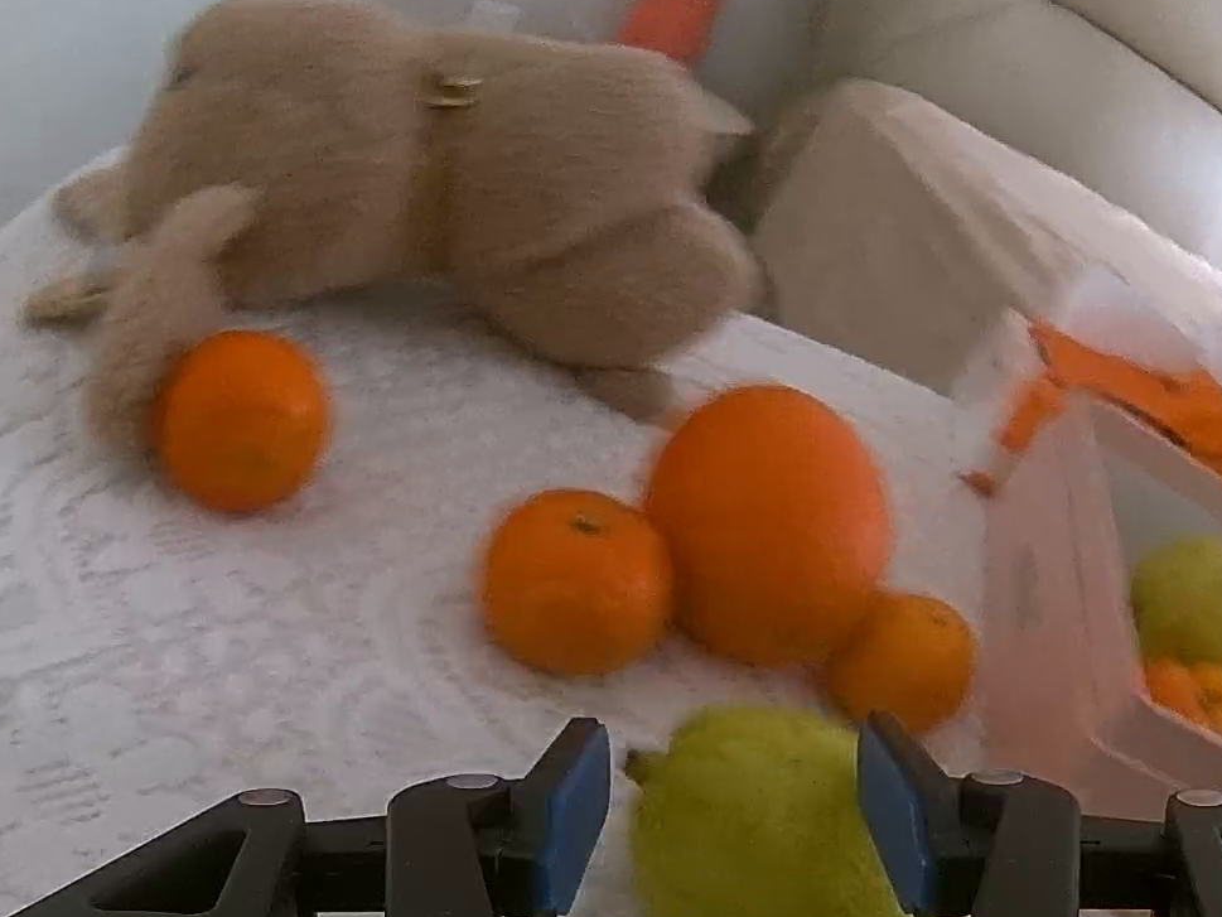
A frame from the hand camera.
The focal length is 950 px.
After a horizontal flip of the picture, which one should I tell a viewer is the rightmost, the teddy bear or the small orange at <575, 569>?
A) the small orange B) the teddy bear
B
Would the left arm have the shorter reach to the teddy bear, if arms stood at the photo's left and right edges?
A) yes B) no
A
